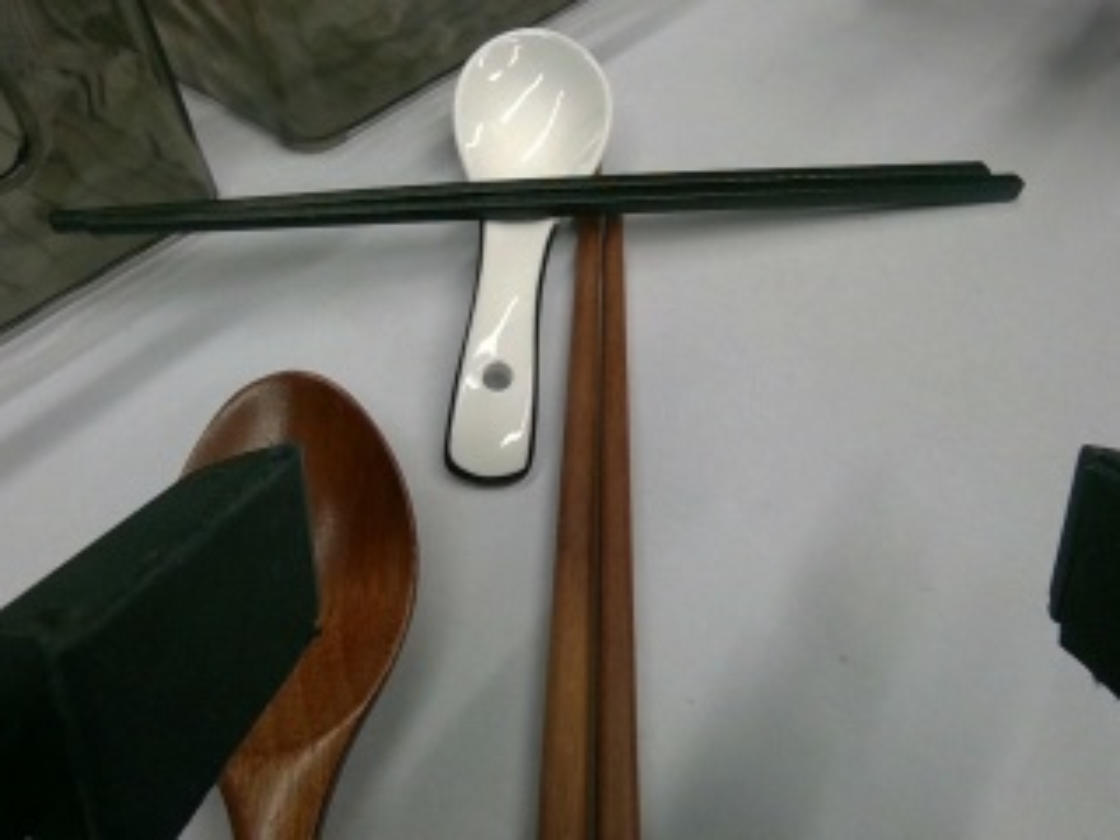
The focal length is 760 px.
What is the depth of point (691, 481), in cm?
15.6
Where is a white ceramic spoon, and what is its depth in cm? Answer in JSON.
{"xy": [530, 85], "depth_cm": 20.8}
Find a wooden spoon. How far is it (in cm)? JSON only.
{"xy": [278, 778], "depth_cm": 10.6}
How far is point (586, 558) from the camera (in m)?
0.139
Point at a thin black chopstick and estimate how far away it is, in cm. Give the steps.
Position in the image: (918, 183)
Edge pixels: (54, 216), (1019, 181)
Apparent size = √((1019 − 54)² + (216 − 181)²) = 966 px
Real size ≈ 24.7 cm
Depth = focal length × real size ÷ apparent size = 760 × 24.7 ÷ 966 = 19.4 cm
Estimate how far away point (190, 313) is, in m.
0.172
